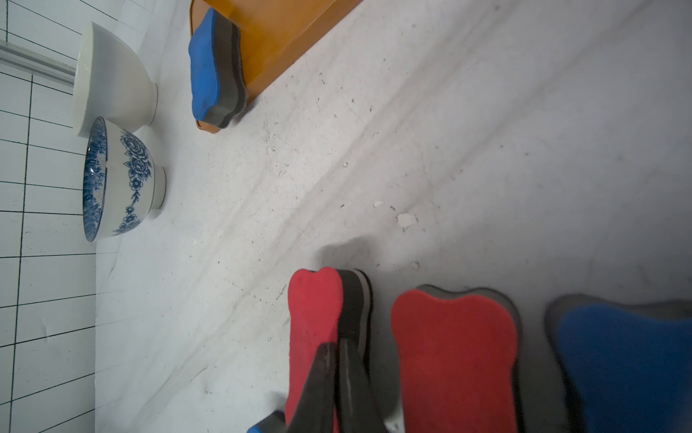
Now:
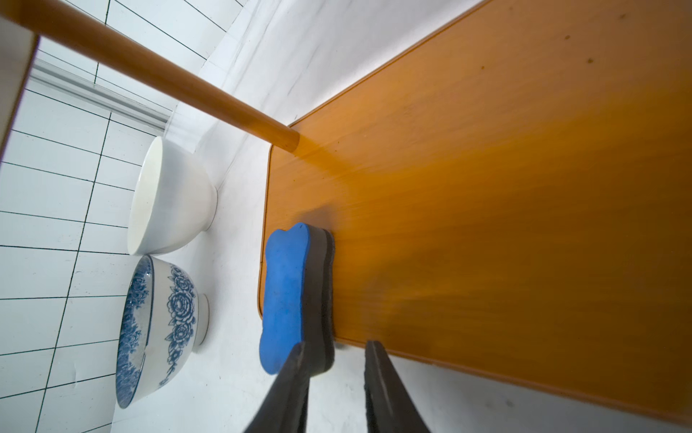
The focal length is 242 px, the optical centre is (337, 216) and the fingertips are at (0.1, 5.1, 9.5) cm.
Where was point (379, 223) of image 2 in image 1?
out of view
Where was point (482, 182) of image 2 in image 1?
out of view
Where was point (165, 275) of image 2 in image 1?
[116, 127]
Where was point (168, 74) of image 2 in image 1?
out of view
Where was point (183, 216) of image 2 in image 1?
[124, 98]
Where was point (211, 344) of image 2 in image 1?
[166, 204]
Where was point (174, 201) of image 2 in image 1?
[112, 83]
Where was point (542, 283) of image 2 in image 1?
out of view
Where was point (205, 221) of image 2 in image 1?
[148, 109]
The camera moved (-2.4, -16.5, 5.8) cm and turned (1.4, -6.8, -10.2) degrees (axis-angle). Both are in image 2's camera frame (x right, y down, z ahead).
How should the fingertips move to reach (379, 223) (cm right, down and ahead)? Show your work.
Same point in image 1: out of view, so can't triangulate
Estimated depth ≈ 12.2 cm
Right of the camera = (x - centre x) * depth / focal length = (379 - 337) * 12.2 / 242 = 2.1 cm
Down from the camera = (y - centre y) * depth / focal length = (223 - 216) * 12.2 / 242 = 0.4 cm
Offset = (right, down, depth) - fingertips = (2.1, 0.4, 12.2) - (0.1, 5.1, 9.5) = (2.0, -4.7, 2.7) cm
Is that point where the fingertips would close? no
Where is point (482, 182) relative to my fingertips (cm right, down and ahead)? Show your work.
Same point in image 1: out of view, so can't triangulate
Estimated depth ≈ 9.5 cm
Right of the camera = (x - centre x) * depth / focal length = (482 - 337) * 9.5 / 242 = 5.7 cm
Down from the camera = (y - centre y) * depth / focal length = (182 - 216) * 9.5 / 242 = -1.3 cm
Offset = (right, down, depth) - fingertips = (5.7, -1.3, 9.5) - (0.1, 5.1, 9.5) = (5.6, -6.4, 0.0) cm
Is that point where the fingertips would close? no
